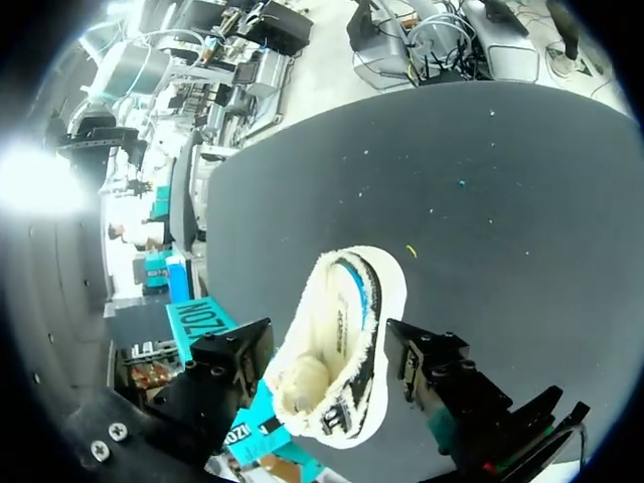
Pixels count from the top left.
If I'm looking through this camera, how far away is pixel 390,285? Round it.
6 in

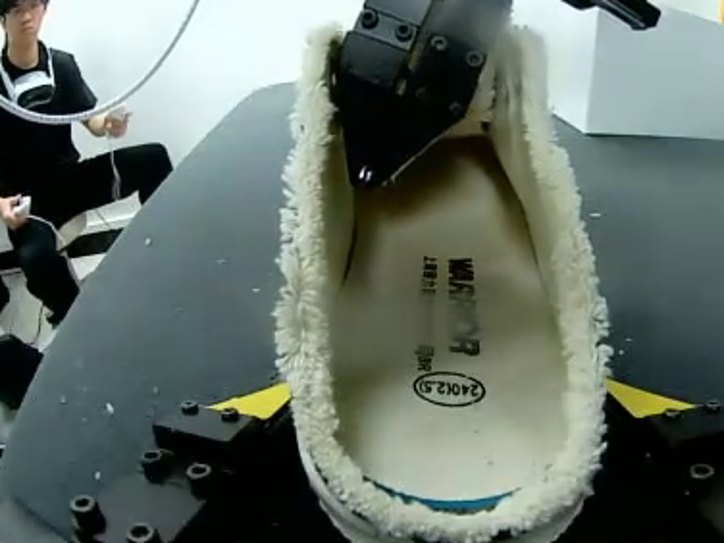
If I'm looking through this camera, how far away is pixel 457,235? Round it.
5 in

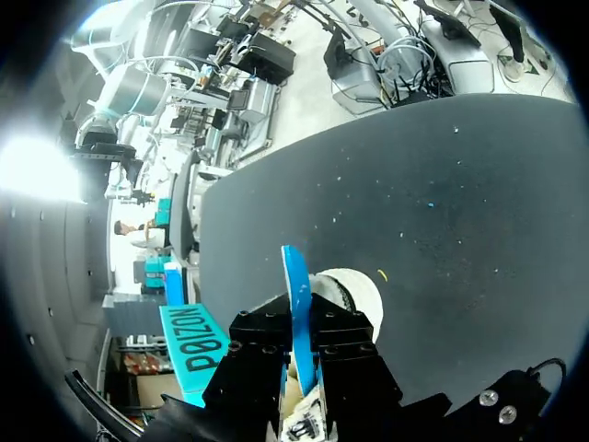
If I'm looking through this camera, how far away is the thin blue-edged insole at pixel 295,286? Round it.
4 in

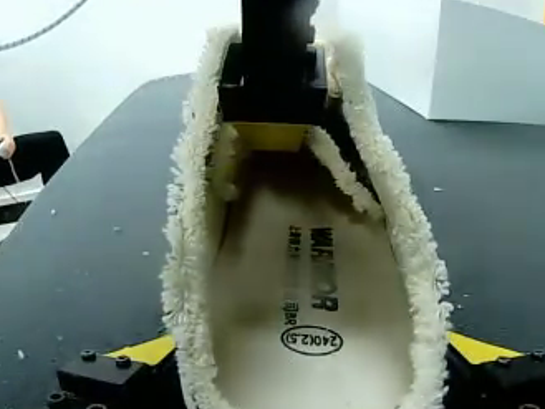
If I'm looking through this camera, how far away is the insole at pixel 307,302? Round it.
4 in

